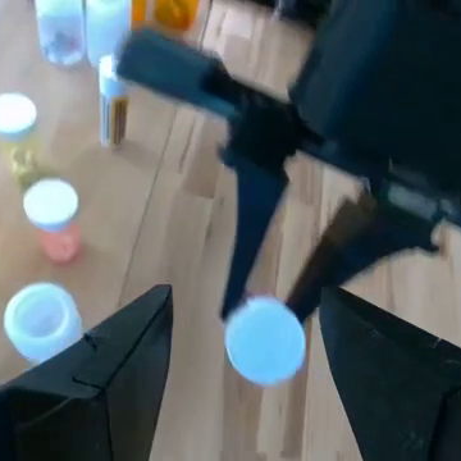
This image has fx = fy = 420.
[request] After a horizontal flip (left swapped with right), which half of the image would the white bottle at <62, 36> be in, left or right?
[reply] right
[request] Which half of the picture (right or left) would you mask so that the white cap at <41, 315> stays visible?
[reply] right
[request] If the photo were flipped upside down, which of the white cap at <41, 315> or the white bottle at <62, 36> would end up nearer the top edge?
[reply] the white cap
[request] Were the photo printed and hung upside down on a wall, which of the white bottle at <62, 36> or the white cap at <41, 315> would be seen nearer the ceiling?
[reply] the white cap
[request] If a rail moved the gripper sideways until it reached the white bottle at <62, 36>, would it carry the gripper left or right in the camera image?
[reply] left
